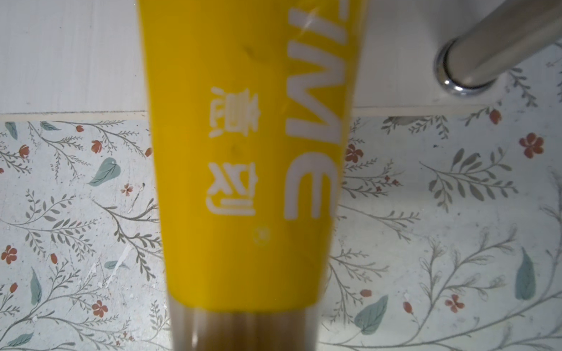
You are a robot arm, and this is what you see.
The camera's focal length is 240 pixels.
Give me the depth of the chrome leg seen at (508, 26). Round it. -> That's 11 centimeters.
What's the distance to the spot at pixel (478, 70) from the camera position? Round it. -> Somewhere near 13 centimeters.
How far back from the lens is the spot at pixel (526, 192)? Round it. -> About 21 centimeters from the camera.
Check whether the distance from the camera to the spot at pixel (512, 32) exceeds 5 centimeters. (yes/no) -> Yes
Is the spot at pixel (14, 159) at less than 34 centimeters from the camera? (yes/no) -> Yes
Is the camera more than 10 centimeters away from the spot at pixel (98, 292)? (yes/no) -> Yes
